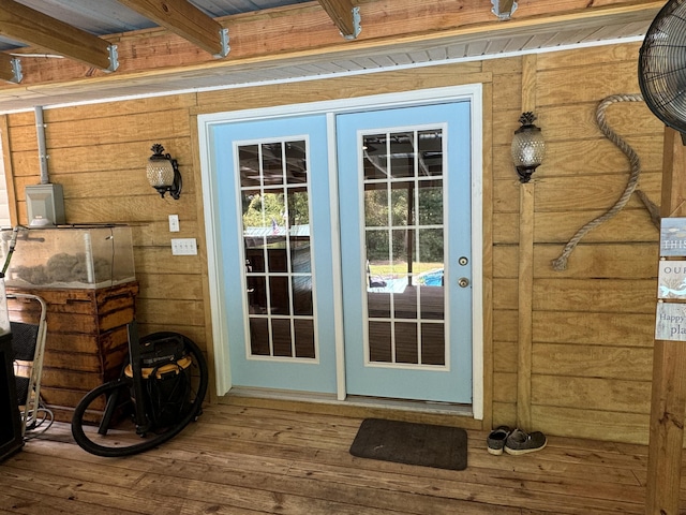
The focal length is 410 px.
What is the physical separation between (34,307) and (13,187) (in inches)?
43.9

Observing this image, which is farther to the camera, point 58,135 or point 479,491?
point 58,135

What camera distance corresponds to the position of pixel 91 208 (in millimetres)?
3000

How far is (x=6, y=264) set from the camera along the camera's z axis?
2.49m

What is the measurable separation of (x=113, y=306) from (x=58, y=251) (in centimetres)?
51

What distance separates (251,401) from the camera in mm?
2869

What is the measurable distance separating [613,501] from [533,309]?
95 cm

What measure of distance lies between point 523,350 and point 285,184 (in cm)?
176

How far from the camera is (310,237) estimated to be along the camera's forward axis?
2.70 m

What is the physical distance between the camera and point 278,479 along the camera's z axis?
2.11 m

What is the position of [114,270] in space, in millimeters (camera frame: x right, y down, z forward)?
(-1535, 90, 2766)

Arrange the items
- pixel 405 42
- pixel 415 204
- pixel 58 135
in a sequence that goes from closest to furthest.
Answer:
pixel 405 42 < pixel 415 204 < pixel 58 135

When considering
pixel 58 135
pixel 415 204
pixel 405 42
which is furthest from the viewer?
pixel 58 135

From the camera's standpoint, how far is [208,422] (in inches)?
106

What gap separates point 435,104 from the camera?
2377 mm

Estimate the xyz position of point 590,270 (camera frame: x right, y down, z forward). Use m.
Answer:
(1.34, 0.07, 2.23)

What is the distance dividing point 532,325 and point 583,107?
1.19 metres

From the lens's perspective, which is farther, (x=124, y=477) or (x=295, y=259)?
(x=295, y=259)

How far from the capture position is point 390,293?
8.58 feet

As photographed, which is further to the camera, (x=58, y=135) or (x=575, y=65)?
(x=58, y=135)

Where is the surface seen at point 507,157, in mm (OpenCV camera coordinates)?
(902, -549, 2260)

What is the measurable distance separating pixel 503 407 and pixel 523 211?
114 cm

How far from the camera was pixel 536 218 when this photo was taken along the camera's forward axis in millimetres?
2262
